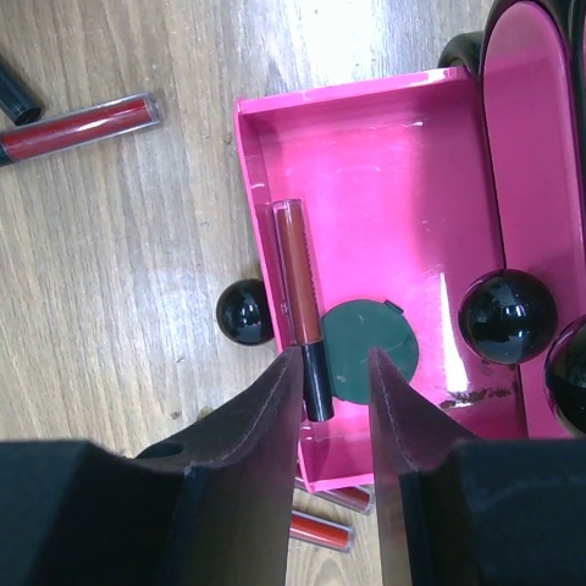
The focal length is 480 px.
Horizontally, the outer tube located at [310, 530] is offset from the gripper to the left.
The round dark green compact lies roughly 3.2 inches from the fingertips.
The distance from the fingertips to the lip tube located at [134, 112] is 5.7 inches.
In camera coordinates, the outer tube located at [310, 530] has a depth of 10.1 inches.
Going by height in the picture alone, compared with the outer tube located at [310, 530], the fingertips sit higher.
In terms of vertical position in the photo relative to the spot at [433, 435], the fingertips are further up.
